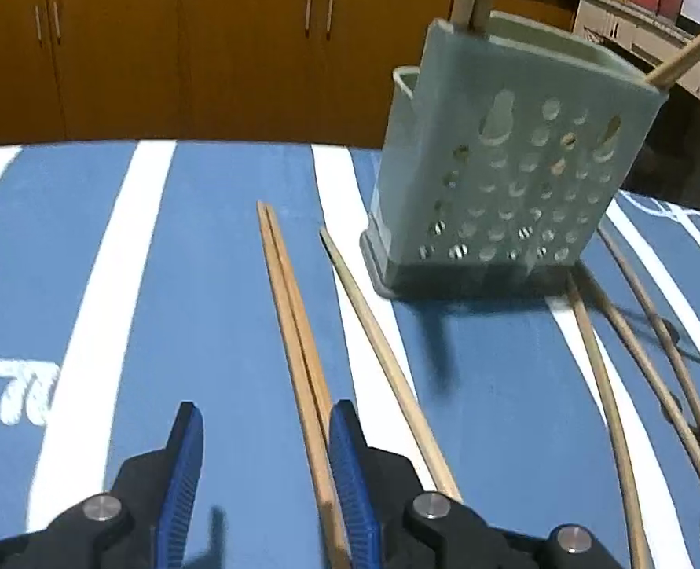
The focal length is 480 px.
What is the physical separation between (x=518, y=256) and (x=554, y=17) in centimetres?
136.5

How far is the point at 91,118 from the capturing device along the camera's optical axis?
123.9cm

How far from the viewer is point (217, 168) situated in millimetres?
317

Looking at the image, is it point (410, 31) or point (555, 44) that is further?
point (410, 31)

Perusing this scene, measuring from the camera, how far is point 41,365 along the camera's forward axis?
181mm

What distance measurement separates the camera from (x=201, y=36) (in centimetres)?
114.6

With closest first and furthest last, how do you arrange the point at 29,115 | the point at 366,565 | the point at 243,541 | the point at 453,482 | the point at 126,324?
the point at 366,565 → the point at 243,541 → the point at 453,482 → the point at 126,324 → the point at 29,115

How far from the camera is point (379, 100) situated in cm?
137.9

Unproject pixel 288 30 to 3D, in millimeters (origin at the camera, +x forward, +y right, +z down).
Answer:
(1183, -143, -695)

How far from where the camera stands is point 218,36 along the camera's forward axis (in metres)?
1.158

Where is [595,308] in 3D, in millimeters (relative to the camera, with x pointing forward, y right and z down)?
(283, 160, 14)

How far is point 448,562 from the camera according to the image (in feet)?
0.218

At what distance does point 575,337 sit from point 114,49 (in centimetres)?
133.7

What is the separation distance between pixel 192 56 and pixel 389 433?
128.7 centimetres

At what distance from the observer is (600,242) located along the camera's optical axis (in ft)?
1.133

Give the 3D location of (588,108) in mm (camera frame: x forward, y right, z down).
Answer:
(188, 110, -78)

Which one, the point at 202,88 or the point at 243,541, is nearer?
the point at 243,541

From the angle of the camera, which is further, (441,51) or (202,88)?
(202,88)

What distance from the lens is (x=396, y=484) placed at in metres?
0.089

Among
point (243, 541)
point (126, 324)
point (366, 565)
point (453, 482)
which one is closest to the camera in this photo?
point (366, 565)

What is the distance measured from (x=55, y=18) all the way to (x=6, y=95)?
11.97 inches

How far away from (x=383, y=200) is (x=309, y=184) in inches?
3.46

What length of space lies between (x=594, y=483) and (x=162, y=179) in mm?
308
